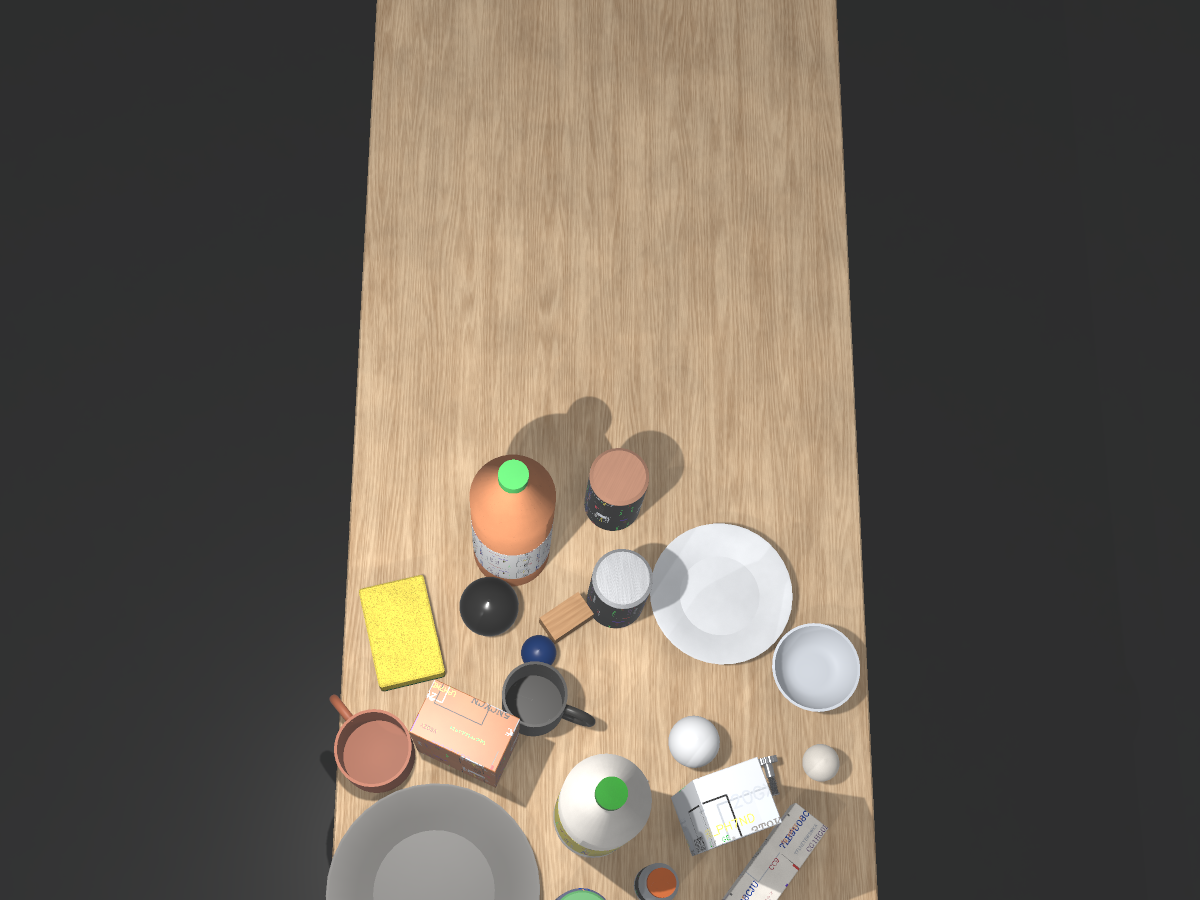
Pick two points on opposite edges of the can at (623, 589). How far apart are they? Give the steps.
True size ≈ 6.3 cm
Endpoints: (591, 579), (647, 598)
Size in pixels = √((647 - 591)² + (598 - 579)²) = 59 px
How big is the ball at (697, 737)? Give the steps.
True size ≈ 5.4 cm
Endpoints: (676, 759), (711, 724)
Size in pixels = √((711 - 676)² + (759 - 724)²) = 49 px
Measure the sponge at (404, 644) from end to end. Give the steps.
True size ≈ 11.6 cm
Endpoints: (390, 582), (413, 684)
Size in pixels = √((413 - 390)² + (684 - 582)²) = 105 px
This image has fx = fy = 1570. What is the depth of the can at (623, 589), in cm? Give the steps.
Depth = focal length × true size / size in pixels = 1570 × 6.3 / 59 = 167.6 cm
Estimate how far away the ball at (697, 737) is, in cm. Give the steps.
Depth = focal length × true size / size in pixels = 1570 × 5.4 / 49 = 173.0 cm
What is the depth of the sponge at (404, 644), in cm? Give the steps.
Depth = focal length × true size / size in pixels = 1570 × 11.6 / 105 = 173.4 cm
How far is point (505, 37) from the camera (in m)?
2.015
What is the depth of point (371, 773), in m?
1.731
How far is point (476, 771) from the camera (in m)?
1.654
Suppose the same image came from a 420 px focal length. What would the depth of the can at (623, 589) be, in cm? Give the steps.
Depth = focal length × true size / size in pixels = 420 × 6.3 / 59 = 44.8 cm
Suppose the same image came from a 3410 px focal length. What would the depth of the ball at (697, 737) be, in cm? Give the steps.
Depth = focal length × true size / size in pixels = 3410 × 5.4 / 49 = 375.8 cm
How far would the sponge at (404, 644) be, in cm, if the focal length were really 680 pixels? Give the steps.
Depth = focal length × true size / size in pixels = 680 × 11.6 / 105 = 75.1 cm
